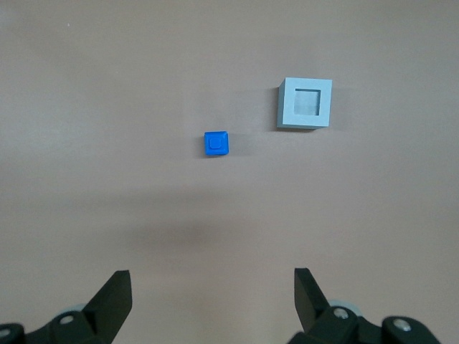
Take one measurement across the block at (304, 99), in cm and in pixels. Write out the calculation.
Real size ≈ 9.7 cm
Edge pixels: (303, 128), (305, 78)
Apparent size = √((305 − 303)² + (128 − 78)²) = 50 px
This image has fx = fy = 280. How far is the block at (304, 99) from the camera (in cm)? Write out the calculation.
Distance = focal length × real size / apparent size = 280 × 9.7 / 50 = 54.3 cm
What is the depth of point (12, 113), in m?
0.617
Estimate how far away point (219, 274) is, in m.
0.645
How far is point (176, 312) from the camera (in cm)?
65.3
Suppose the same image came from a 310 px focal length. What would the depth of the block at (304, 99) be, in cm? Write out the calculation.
Distance = focal length × real size / apparent size = 310 × 9.7 / 50 = 60.1 cm
